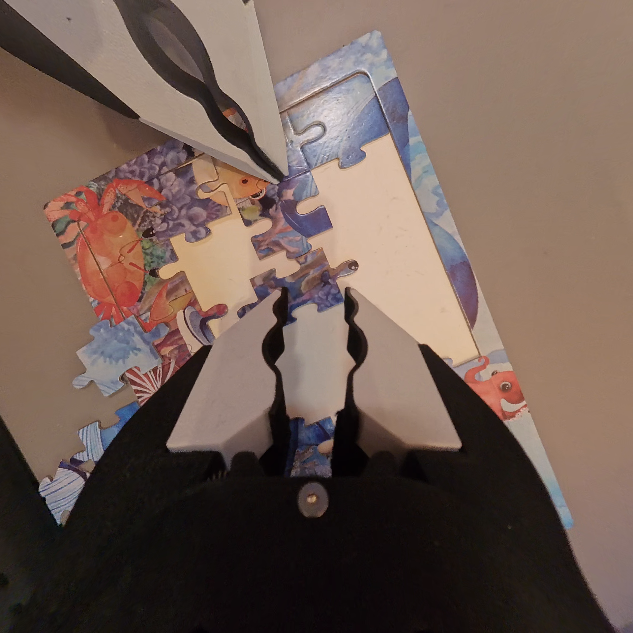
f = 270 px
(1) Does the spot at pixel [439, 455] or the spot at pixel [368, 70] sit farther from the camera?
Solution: the spot at pixel [368, 70]
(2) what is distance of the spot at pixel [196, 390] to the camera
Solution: ~7.6 centimetres
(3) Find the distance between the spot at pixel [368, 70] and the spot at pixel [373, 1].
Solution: ~3.4 centimetres
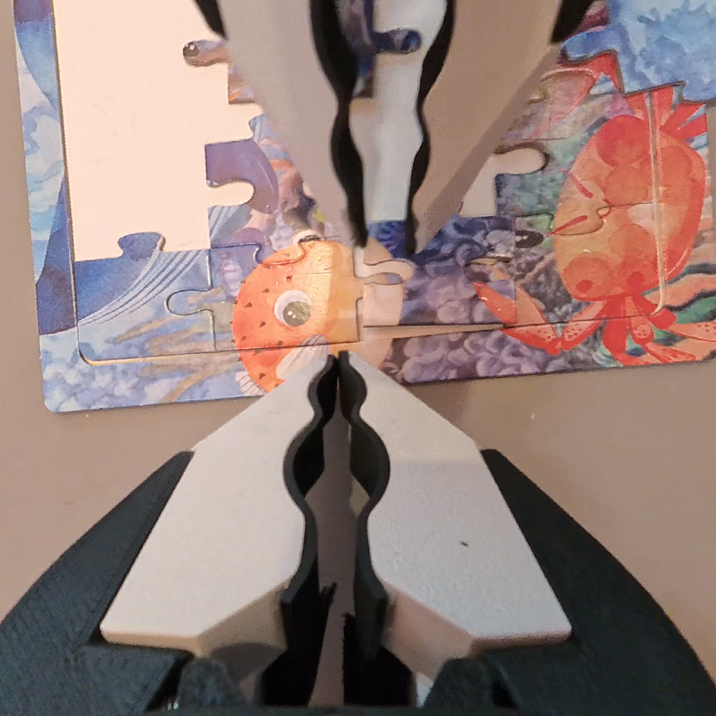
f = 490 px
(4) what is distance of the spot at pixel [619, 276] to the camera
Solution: ~15.6 centimetres
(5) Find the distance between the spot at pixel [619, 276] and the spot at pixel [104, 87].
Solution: ~17.7 centimetres
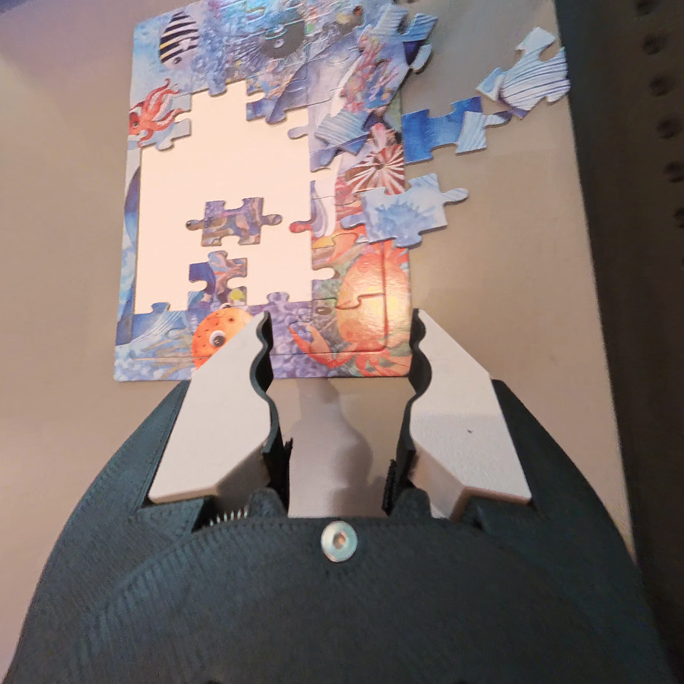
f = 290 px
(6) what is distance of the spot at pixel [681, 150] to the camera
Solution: ~13.0 centimetres
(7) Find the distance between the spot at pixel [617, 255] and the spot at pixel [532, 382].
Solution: ~7.3 centimetres
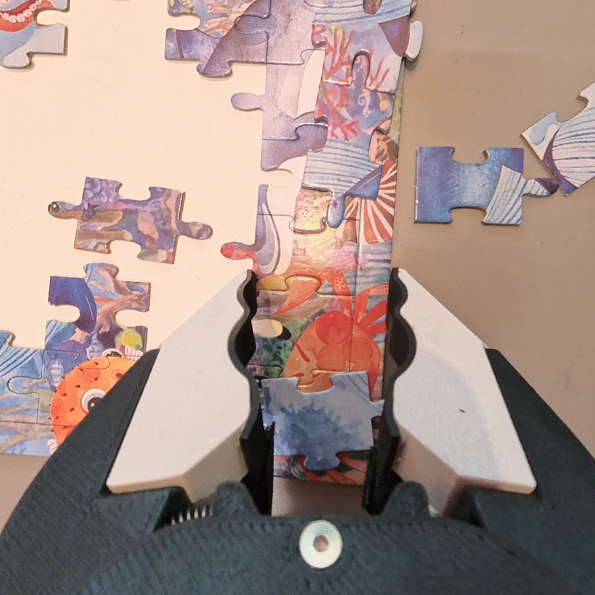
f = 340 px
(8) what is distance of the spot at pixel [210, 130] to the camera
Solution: ~16.1 centimetres
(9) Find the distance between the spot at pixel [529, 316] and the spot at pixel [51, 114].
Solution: ~23.6 centimetres
